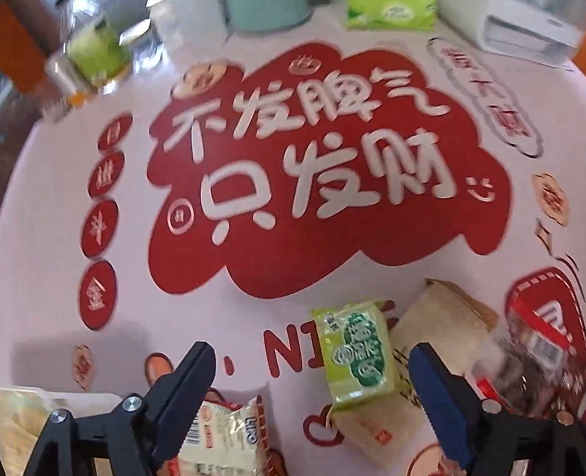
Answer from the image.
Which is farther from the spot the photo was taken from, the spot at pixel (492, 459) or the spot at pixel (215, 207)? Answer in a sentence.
Comparing the spot at pixel (215, 207) and the spot at pixel (492, 459), the more distant object is the spot at pixel (215, 207).
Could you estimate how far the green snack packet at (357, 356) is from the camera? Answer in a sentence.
The camera is separated from the green snack packet at (357, 356) by 143 mm.
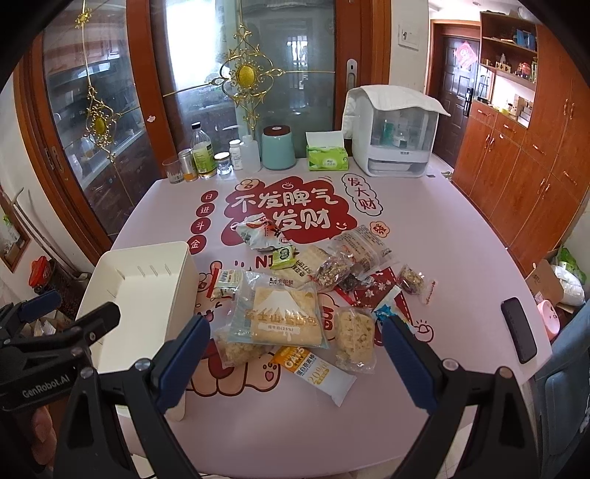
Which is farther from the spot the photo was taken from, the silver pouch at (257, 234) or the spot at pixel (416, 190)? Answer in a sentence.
Comparing the spot at pixel (416, 190) and the silver pouch at (257, 234), the more distant object is the spot at pixel (416, 190).
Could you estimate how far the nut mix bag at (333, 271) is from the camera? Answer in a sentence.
The camera is separated from the nut mix bag at (333, 271) by 370 mm.
